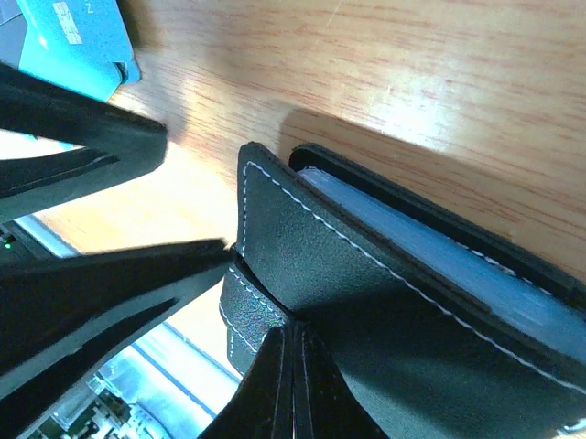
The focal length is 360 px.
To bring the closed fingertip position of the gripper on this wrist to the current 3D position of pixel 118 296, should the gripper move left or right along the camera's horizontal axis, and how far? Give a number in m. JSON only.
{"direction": "left", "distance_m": 0.029}

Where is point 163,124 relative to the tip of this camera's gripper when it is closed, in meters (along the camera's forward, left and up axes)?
(0.016, 0.040, 0.062)

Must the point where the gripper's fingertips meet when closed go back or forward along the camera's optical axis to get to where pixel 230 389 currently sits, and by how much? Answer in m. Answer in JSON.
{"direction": "forward", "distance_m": 0.142}

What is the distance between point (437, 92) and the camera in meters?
0.058

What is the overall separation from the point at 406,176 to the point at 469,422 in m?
0.049

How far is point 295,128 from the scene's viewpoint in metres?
0.080

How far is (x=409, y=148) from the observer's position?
6.6 cm

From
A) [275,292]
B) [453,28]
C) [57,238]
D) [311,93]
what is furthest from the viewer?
[57,238]

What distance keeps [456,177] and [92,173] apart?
0.094m

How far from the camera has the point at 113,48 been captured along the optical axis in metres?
0.096

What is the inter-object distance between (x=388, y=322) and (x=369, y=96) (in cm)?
4.3

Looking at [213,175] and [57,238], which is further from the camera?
[57,238]

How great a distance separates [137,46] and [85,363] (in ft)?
0.267

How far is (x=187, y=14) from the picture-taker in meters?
0.081

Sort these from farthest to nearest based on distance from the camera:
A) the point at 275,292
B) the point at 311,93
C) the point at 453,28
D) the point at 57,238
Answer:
the point at 57,238 > the point at 275,292 > the point at 311,93 > the point at 453,28

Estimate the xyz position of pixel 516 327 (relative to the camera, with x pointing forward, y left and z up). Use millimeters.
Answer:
(54, -35, -17)

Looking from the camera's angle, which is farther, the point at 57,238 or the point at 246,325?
the point at 57,238

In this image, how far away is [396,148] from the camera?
0.223 feet

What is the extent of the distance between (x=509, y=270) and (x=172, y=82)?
9.1 centimetres

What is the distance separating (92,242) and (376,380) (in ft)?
0.726

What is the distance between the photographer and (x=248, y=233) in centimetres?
9.2

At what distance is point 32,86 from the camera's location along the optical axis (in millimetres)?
76

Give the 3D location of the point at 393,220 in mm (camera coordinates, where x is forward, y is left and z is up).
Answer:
(69, -20, -1)

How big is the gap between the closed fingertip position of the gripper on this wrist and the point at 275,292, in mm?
15

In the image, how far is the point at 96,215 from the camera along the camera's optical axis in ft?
0.659

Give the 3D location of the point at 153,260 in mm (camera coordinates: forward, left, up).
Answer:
(69, 26, -8)

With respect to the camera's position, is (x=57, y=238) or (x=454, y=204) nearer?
(x=454, y=204)
